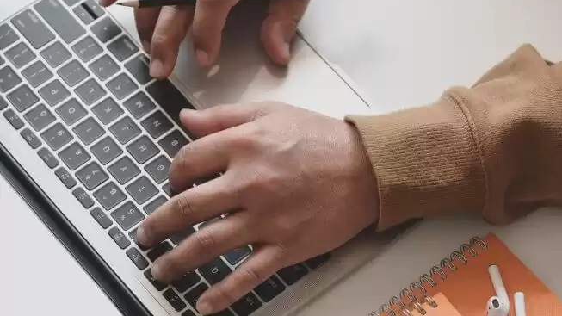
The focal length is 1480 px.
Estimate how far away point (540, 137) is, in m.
0.939
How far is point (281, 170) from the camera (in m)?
0.935
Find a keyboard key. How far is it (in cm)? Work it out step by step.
Location: (59, 19)
Edge pixels: (40, 1), (78, 37)
Apparent size = sqrt((78 - 40)**2 + (37 - 1)**2) = 52 px
Real size ~ 3.6 cm
Distance from the camera = focal length * real size / apparent size = 1480 * 3.6 / 52 = 102.5 cm
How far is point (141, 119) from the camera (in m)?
0.973
